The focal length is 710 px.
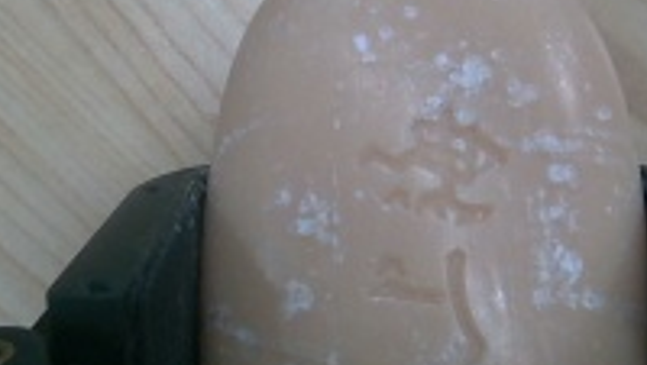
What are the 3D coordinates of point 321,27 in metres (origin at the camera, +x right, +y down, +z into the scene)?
(0.000, -0.019, 0.086)

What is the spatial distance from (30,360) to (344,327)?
30 mm

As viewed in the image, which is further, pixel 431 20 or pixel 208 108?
pixel 208 108

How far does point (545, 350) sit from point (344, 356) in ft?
0.07

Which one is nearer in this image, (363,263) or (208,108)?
(363,263)

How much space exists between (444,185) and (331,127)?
1.4cm

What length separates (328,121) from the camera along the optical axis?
81 mm

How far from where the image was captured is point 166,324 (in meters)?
0.07

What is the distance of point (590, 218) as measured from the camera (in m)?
0.08

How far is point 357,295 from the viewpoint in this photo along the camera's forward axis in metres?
0.07

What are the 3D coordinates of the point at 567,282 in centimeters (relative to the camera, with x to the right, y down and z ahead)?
(2.7, 1.1, 7.5)

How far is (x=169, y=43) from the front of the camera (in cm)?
13.3

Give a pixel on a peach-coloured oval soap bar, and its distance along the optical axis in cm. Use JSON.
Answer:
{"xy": [431, 263], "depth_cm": 7.5}

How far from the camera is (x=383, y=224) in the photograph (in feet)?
0.25

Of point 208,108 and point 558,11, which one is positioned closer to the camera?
point 558,11

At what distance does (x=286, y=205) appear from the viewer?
0.260 ft

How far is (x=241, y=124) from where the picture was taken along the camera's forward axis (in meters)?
0.09
